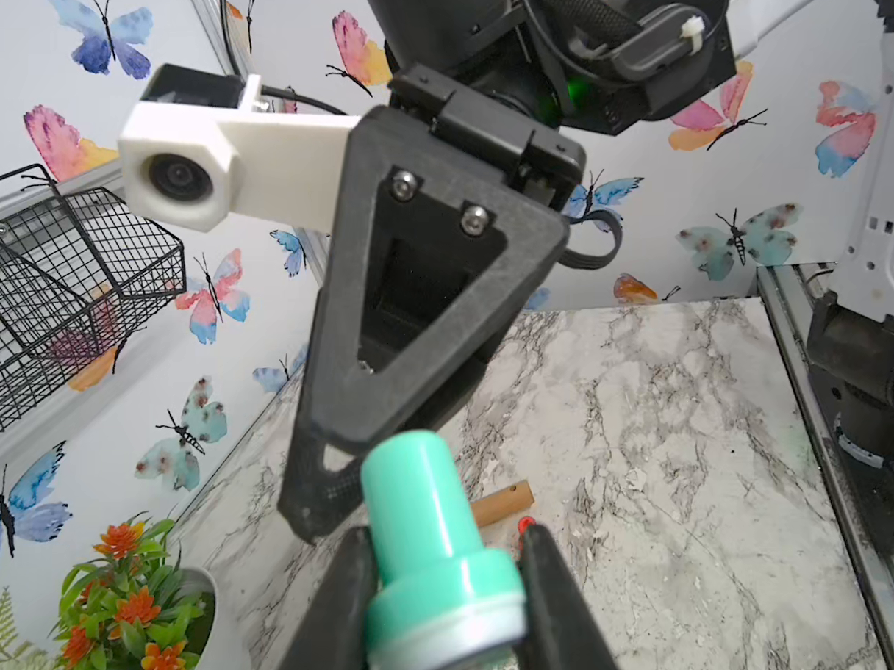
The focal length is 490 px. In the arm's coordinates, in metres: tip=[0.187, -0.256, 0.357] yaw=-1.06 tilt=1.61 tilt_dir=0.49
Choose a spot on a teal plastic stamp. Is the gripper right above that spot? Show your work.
Teal plastic stamp: pixel (421, 502)
Spot straight below the gripper: (436, 545)
Offset right in the picture ≈ 0.002 m
Offset up in the picture ≈ -0.006 m (measured parallel to the ground, though from here the point appears above the landing spot)
Picture right, in the arm's axes = (cos(yaw), sin(yaw)) = (cos(-1.06), sin(-1.06)) = (0.489, -0.872)
Picture up, in the arm's axes = (-sin(yaw), cos(yaw)) = (0.872, 0.489)
Move = offset right · picture right + offset up · picture up = 0.002 · (0.489, -0.872) + (-0.006) · (0.872, 0.489) = (-0.004, -0.005) m
Goal = tip + move = (0.187, -0.256) + (-0.004, -0.005) = (0.183, -0.261) m
Distance to move = √((-0.004)² + (-0.005)²) = 0.006 m
Lined up (within 0.02 m)? 0.006 < 0.02, so yes
